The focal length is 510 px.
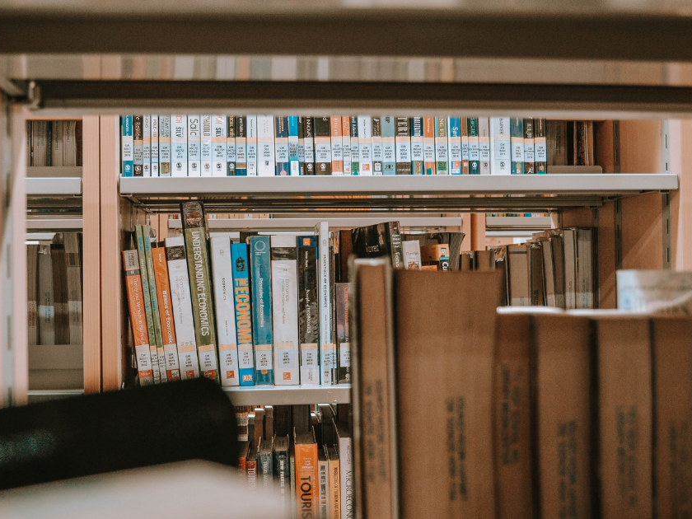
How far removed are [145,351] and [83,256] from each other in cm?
26

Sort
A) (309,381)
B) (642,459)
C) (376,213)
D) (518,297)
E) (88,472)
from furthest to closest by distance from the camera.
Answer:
1. (376,213)
2. (518,297)
3. (309,381)
4. (642,459)
5. (88,472)

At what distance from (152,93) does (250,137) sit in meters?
0.75

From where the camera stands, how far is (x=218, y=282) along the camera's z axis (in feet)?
3.80

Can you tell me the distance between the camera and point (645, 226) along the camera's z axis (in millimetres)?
1350

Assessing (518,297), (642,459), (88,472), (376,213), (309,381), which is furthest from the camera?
(376,213)

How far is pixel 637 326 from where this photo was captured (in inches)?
17.8

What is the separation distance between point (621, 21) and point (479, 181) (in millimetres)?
767

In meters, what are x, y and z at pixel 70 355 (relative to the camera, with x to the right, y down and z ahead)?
(-0.75, 0.26, 1.30)

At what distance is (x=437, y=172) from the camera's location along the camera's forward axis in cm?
135

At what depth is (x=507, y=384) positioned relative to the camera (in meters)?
0.47

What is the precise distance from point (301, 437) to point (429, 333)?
1024 millimetres

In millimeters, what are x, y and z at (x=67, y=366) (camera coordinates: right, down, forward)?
(-757, 290, 1302)

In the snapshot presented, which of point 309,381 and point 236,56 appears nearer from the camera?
point 236,56

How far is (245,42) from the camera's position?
427 millimetres

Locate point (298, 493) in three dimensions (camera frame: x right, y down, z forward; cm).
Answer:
(-12, 59, 127)

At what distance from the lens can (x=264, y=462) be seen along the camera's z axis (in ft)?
4.16

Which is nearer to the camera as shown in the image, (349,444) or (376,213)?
(349,444)

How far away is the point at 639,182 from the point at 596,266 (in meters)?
0.34

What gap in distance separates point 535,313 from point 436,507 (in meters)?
0.19

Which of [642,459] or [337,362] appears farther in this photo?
[337,362]

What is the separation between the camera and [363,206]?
5.26 feet

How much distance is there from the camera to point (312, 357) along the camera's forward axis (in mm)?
1213
